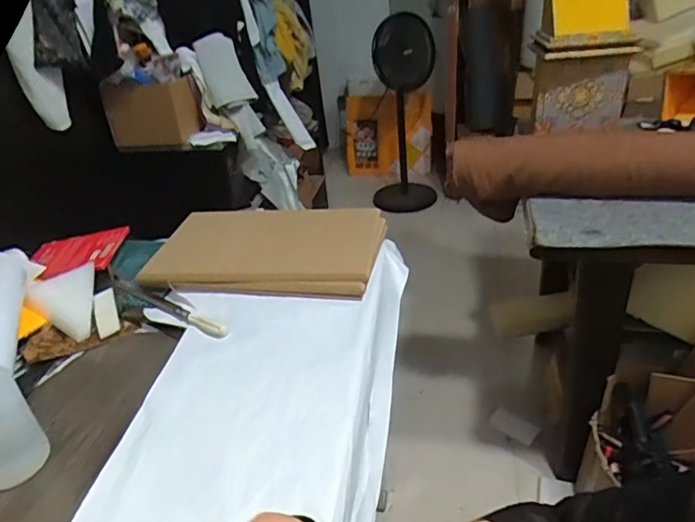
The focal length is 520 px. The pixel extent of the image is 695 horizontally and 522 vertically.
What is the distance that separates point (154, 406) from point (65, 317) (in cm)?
25.5

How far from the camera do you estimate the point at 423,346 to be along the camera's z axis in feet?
5.783

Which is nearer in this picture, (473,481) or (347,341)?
(347,341)

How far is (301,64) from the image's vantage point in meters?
1.733

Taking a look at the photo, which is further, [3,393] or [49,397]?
[49,397]

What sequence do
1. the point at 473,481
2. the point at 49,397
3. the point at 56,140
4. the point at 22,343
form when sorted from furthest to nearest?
the point at 473,481, the point at 56,140, the point at 22,343, the point at 49,397

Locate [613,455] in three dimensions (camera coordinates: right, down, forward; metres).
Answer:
(0.553, 0.403, 1.080)

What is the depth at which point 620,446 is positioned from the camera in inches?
42.50

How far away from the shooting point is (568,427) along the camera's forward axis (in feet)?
4.365

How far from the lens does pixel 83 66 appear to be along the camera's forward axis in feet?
3.856

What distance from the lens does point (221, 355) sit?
28.56 inches

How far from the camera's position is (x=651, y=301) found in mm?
1100

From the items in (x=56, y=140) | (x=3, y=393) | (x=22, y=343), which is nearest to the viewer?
(x=3, y=393)

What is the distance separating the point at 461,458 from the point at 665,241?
0.800 meters

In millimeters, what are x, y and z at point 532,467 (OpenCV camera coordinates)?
(472, 527, 1327)

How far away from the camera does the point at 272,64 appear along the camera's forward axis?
167.1cm

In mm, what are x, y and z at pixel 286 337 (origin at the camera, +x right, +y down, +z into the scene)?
(-89, 111, 753)

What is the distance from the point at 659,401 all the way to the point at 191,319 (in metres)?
0.959

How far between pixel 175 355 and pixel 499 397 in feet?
3.732

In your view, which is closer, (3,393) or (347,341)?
(3,393)

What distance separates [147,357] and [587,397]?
1051 mm

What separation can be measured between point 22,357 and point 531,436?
1198 millimetres

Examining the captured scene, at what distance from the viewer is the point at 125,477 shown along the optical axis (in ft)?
1.851
